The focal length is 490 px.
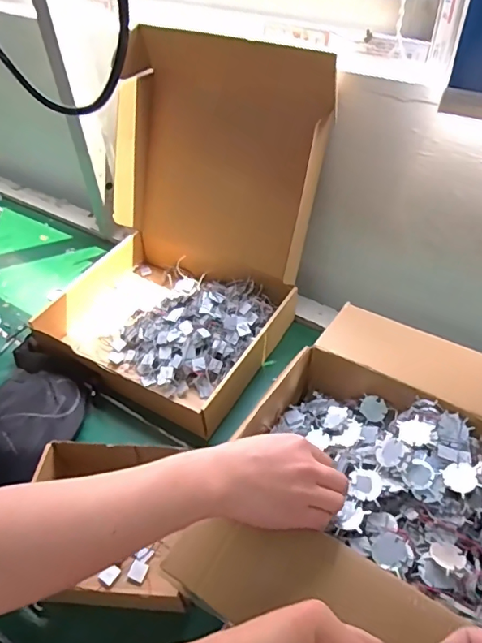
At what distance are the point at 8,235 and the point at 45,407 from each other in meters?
0.597

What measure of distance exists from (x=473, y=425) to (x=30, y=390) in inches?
23.79

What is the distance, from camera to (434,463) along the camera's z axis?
53.5cm

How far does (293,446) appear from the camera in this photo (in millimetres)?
458

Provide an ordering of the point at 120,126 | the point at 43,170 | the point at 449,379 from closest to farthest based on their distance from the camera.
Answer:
the point at 449,379 < the point at 120,126 < the point at 43,170

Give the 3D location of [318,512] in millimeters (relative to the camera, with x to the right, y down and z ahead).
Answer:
(71, 175, 453)

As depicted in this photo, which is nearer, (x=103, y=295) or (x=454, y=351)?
(x=454, y=351)

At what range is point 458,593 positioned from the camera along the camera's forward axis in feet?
1.546

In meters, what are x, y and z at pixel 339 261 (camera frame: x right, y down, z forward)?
(0.169, -0.103, 0.851)

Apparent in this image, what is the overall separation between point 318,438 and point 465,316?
0.382 meters

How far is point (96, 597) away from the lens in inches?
21.17

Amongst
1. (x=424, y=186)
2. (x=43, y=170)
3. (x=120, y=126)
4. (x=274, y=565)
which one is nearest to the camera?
(x=274, y=565)

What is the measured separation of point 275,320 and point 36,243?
652mm

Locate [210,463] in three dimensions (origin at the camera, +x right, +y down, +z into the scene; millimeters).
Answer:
(-26, 119, 417)

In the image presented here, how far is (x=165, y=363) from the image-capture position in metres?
0.814

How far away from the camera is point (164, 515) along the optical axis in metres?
0.388

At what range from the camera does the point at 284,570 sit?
0.459 meters

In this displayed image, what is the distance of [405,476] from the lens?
0.530m

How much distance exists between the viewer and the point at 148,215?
99.1 cm

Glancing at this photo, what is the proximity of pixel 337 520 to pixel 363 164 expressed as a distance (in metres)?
0.517

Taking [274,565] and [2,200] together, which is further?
[2,200]

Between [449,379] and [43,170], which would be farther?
[43,170]

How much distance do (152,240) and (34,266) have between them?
28.7cm
